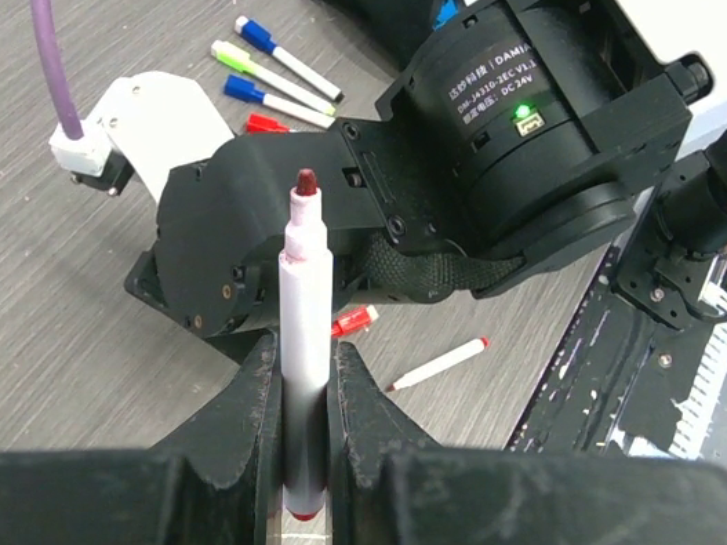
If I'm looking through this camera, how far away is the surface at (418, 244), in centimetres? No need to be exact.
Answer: 19
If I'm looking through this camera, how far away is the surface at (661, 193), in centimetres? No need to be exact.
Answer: 55
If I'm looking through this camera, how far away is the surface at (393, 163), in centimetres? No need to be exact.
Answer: 20
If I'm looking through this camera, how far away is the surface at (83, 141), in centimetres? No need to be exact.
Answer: 23
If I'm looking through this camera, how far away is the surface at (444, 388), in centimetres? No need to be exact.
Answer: 43
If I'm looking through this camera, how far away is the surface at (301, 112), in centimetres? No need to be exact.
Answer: 49
